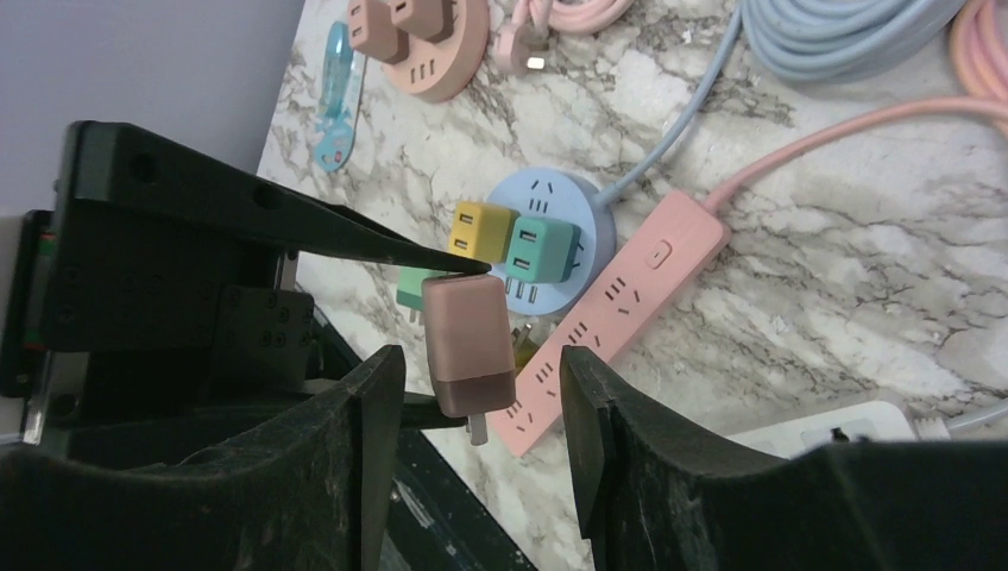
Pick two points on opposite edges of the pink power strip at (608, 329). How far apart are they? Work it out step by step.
Actual size ≈ 4.4 cm
Opposite edges: (579, 301), (627, 347)
Size in the image = √((627 - 579)² + (347 - 301)²) = 66 px
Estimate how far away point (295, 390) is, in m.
0.207
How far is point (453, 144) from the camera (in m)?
0.462
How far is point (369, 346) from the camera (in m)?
0.547
